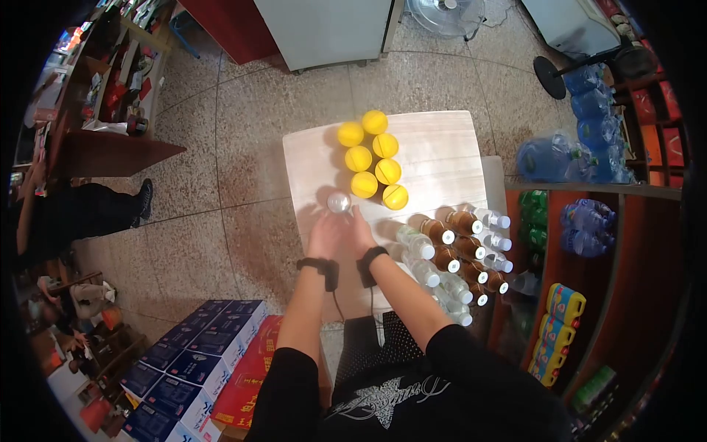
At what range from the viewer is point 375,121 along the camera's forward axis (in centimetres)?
52.3

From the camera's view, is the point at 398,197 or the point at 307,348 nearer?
the point at 307,348

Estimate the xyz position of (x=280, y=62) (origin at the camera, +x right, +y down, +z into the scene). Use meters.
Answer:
(-0.443, -0.960, 1.064)

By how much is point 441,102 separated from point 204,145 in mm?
1464

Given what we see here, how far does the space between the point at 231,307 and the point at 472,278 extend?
4.126 ft

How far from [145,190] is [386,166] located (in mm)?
1680

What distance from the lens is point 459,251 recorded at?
60.6cm

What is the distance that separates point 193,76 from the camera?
1051 mm

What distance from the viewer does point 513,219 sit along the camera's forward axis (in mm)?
1013

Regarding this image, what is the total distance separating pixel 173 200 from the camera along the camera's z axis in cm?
116.2

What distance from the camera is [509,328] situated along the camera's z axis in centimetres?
100.7

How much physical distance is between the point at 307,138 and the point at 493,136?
1136 millimetres

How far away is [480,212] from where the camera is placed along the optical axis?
0.635 m

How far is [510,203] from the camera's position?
1.013 m

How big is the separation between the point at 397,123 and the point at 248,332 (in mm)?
1149

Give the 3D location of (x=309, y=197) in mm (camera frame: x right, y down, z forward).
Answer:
(-130, -70, 661)

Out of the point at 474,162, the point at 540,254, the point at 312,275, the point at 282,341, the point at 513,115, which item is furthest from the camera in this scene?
the point at 513,115

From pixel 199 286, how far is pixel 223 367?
77.3cm

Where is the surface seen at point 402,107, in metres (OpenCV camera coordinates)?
(0.271, -0.633, 1.125)

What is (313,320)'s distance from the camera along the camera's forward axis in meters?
0.345

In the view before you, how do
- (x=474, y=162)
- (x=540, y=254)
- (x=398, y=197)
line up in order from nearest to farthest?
(x=398, y=197)
(x=474, y=162)
(x=540, y=254)

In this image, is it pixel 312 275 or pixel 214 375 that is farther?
pixel 214 375

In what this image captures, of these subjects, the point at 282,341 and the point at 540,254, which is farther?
the point at 540,254
